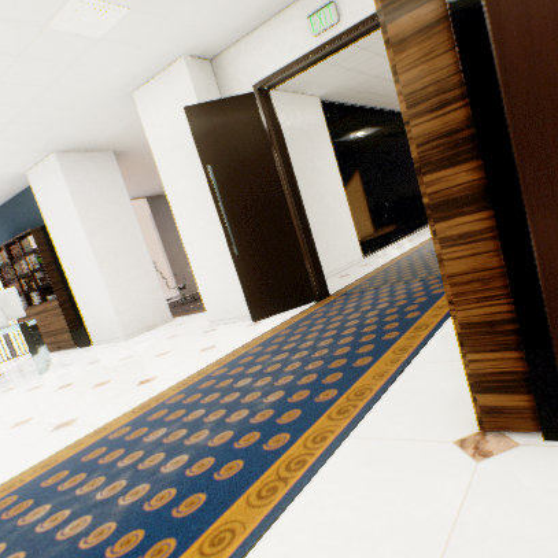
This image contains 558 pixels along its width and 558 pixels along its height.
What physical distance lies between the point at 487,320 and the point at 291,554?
926 millimetres

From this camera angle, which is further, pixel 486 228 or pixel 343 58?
pixel 343 58

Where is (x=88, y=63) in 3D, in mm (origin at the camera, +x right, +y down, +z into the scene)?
(-1853, -2094, 4582)

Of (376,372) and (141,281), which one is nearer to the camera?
(376,372)

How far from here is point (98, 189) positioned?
7279 mm

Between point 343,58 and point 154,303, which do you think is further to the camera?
point 154,303

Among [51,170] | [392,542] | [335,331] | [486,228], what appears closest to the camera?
[392,542]

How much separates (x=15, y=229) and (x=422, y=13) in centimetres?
956

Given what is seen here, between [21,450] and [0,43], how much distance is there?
3232 mm

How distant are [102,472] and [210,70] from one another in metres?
4.54

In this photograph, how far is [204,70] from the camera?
5187 millimetres

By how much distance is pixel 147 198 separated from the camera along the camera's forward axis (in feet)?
42.2

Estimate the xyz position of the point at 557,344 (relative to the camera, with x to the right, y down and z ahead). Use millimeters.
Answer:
(340, 81, 511)

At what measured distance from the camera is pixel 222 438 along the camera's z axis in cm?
213

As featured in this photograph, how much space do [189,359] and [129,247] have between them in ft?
12.8

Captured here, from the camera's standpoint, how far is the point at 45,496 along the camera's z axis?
2.10 metres

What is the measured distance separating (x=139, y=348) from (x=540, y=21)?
589 cm

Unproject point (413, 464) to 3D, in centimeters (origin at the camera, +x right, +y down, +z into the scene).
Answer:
(46, 64, 144)

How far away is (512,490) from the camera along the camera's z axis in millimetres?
1166

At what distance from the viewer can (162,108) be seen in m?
5.37

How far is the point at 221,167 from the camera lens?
16.3 ft

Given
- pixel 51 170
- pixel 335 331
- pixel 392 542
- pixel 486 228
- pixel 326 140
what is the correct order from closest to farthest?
pixel 392 542 < pixel 486 228 < pixel 335 331 < pixel 51 170 < pixel 326 140

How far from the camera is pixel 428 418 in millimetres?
1701
